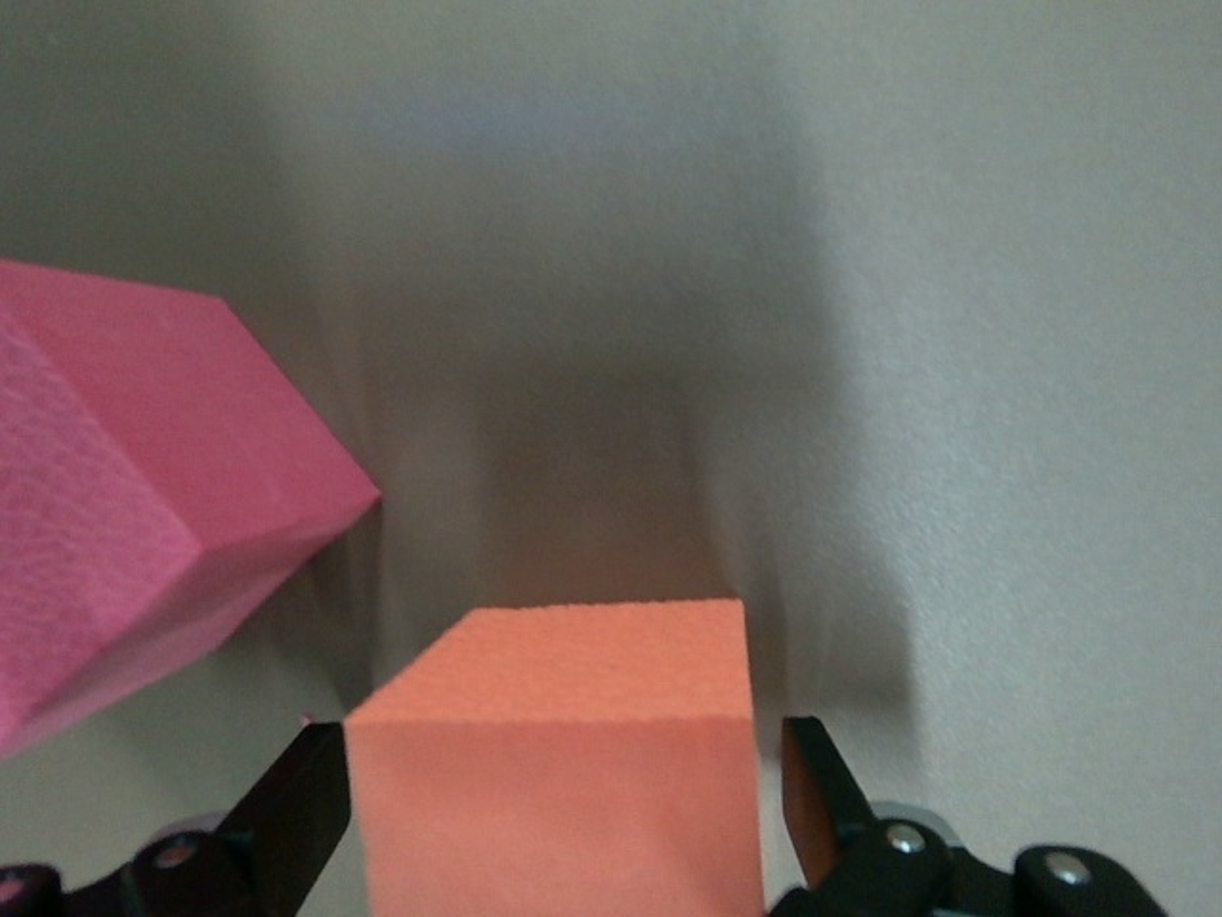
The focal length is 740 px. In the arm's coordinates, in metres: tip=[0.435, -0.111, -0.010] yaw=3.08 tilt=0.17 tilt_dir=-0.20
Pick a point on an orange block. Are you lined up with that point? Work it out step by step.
Orange block: pixel (554, 755)
Where the gripper would land: (567, 730)
Offset right in the picture ≈ 0.011 m
Offset up in the picture ≈ 0.025 m, after correcting for the viewing angle (in raw pixels, the point is below the landing spot)
Picture right, in the arm's axes = (cos(yaw), sin(yaw)) = (cos(3.08), sin(3.08)) = (-0.998, 0.062)
Picture up, in the arm's axes = (-sin(yaw), cos(yaw)) = (-0.062, -0.998)
Move = offset right · picture right + offset up · picture up = 0.011 · (-0.998, 0.062) + 0.025 · (-0.062, -0.998) = (-0.013, -0.024) m
Target = tip + move = (0.435, -0.111) + (-0.013, -0.024) = (0.422, -0.135) m
Distance to move = √((-0.013)² + (-0.024)²) = 0.027 m
Lined up (within 0.02 m)? 0.027 ≥ 0.02, so no
